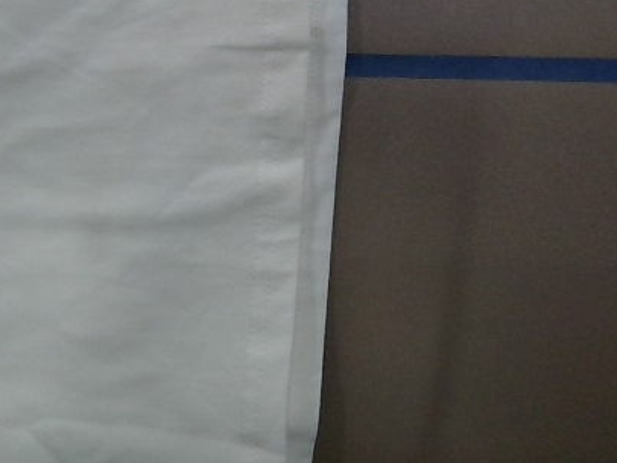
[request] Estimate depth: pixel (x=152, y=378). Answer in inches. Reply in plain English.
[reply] Pixel (x=152, y=378) has a depth from the camera of 11.8 inches.
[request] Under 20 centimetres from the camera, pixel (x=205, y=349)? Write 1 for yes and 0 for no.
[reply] 0
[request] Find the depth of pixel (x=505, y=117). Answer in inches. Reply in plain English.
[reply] Pixel (x=505, y=117) appears at a camera distance of 11.7 inches.
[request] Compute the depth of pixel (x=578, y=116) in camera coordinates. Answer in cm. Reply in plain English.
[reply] The z-distance from the camera to pixel (x=578, y=116) is 29.6 centimetres.
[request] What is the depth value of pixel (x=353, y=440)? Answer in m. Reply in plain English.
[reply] Pixel (x=353, y=440) sits 0.300 metres from the camera.
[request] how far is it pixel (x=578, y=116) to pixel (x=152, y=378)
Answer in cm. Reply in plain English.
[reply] The 3D distance between pixel (x=578, y=116) and pixel (x=152, y=378) comes to 20.9 centimetres.
